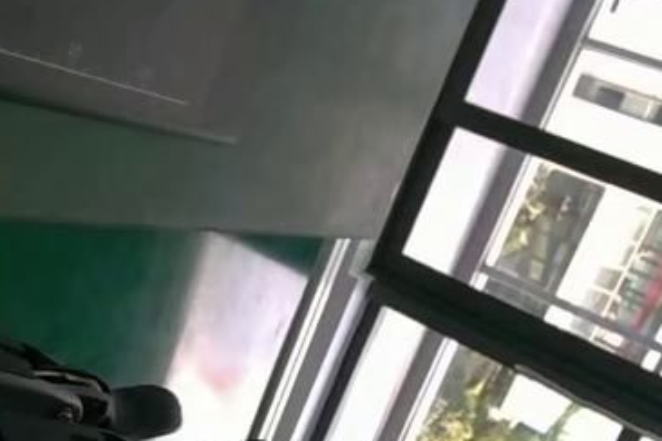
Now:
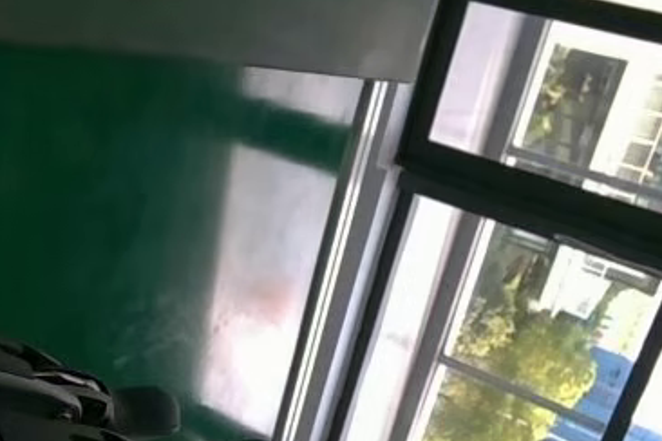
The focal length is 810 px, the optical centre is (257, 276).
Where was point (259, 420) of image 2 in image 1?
out of view
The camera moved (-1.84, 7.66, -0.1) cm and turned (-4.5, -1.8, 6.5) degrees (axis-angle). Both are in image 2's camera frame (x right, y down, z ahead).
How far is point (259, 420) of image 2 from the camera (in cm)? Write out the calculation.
In image 1: out of view, so can't triangulate
Depth: about 88.0 cm
